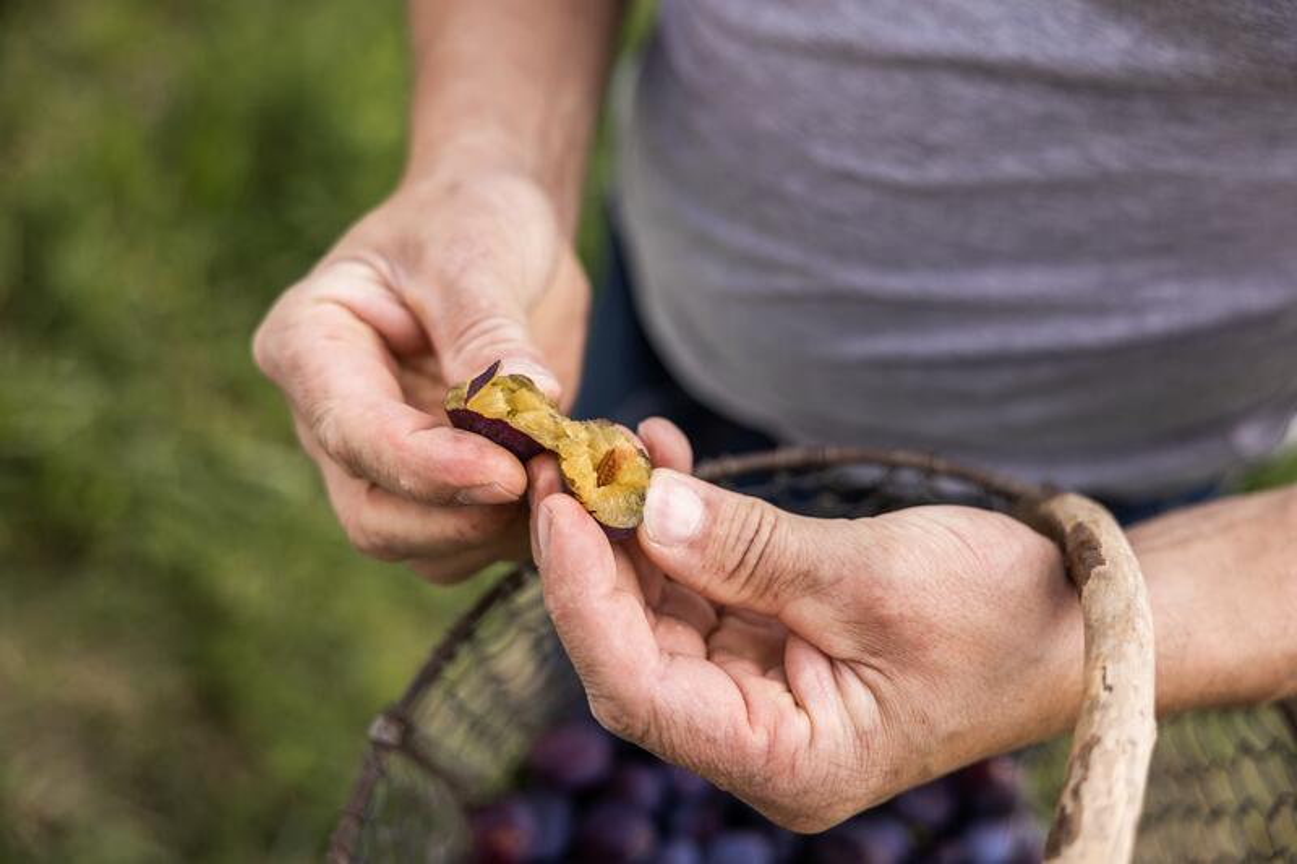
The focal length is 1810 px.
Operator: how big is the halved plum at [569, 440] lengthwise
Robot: 6.0cm.
